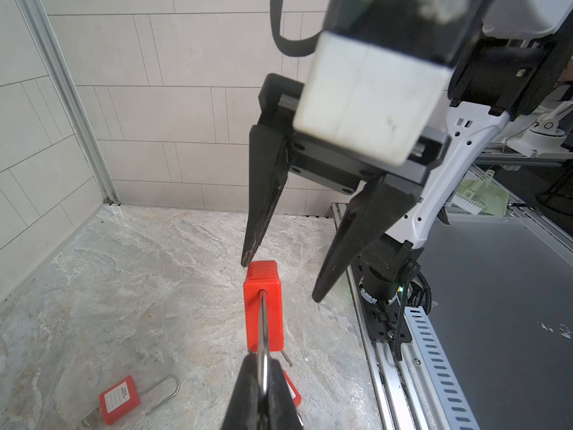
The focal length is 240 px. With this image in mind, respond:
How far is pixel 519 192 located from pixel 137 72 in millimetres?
1195

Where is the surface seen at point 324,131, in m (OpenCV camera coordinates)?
(0.009, -0.020, 0.064)

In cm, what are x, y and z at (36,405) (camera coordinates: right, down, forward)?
(-37.9, 27.0, 30.2)

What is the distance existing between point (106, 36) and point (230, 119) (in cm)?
32.5

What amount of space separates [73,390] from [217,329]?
0.778 ft

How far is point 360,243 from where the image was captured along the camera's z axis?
13.8cm

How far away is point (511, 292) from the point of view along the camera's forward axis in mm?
562

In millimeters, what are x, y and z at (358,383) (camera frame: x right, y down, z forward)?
(112, 252, 389)

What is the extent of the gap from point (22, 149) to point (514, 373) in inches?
40.80

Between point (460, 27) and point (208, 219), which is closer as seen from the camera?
point (460, 27)

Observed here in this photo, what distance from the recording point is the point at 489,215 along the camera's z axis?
0.779 meters

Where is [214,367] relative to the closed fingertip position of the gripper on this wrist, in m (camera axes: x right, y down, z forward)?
(-0.108, 0.182, 0.288)

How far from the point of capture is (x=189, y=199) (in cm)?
77.3

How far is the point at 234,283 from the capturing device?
514mm

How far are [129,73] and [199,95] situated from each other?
0.581 ft

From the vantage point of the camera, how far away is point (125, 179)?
0.725m

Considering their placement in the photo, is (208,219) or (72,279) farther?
(208,219)

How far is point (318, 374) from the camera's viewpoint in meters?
0.391

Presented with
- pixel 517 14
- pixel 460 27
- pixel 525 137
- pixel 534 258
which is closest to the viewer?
pixel 460 27

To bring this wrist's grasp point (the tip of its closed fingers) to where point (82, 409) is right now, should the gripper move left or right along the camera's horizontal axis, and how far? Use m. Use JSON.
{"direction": "left", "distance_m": 0.291}

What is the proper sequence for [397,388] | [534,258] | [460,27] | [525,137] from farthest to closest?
[525,137] → [534,258] → [397,388] → [460,27]

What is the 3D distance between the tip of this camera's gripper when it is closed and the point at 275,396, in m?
0.026

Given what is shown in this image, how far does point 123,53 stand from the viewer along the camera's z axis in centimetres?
55.0

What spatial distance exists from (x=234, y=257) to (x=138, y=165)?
434 mm

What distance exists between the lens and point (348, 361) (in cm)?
41.4

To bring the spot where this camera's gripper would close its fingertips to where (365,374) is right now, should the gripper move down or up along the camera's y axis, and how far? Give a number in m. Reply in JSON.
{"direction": "down", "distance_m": 0.189}
